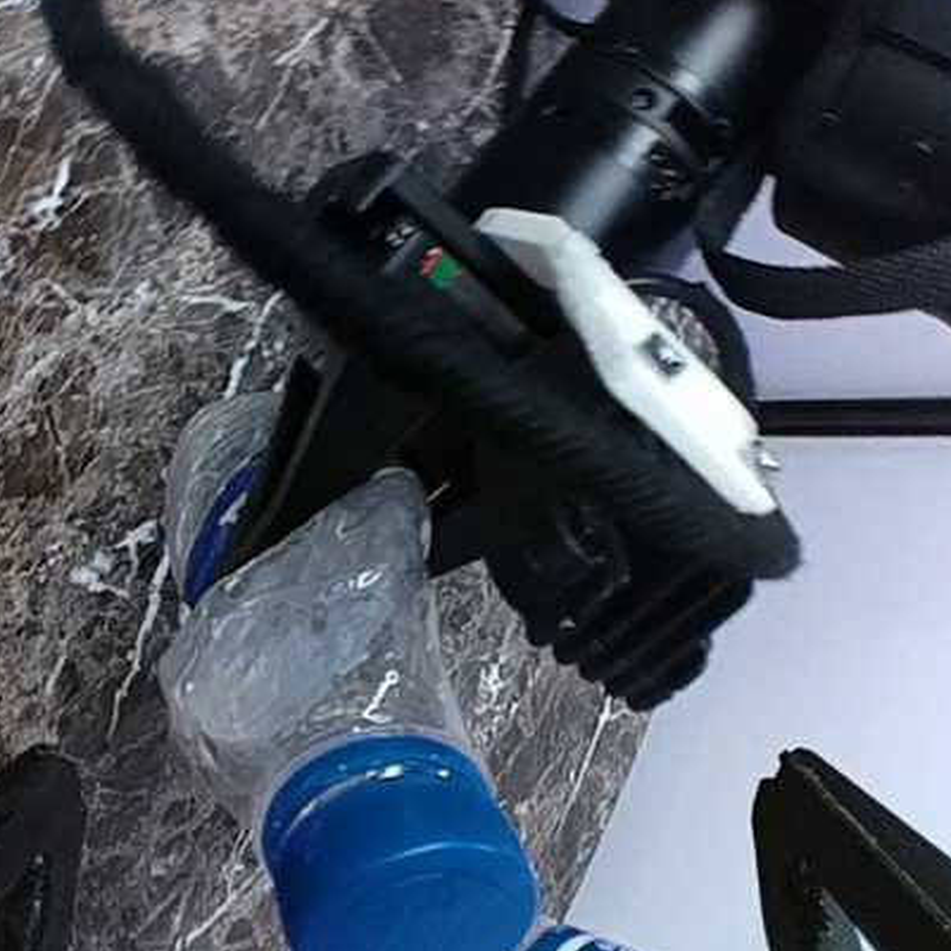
**Is the tool tip closer to the blue cap seen at (391, 849) or the bottle seen at (343, 588)?**
The blue cap.

